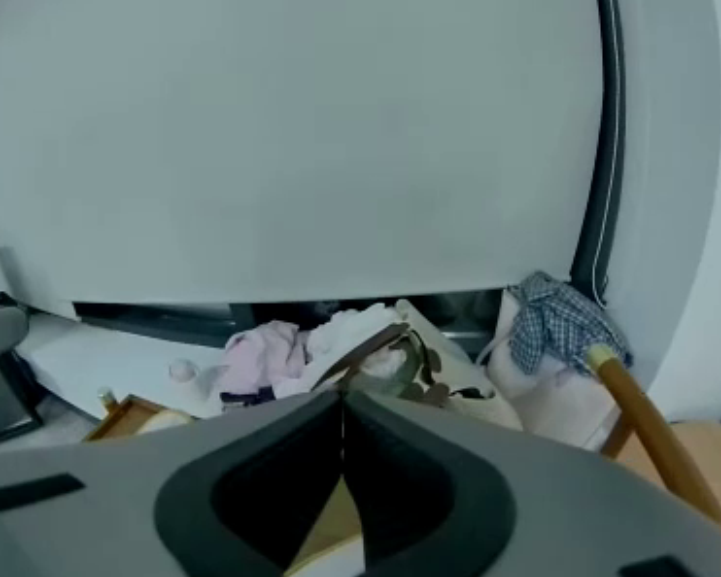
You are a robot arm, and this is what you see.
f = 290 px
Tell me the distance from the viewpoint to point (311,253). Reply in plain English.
I'd estimate 67.1 centimeters.
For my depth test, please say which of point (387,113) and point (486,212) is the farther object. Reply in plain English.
Looks like point (486,212).
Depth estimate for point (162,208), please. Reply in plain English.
Somewhere near 63.1 centimeters.
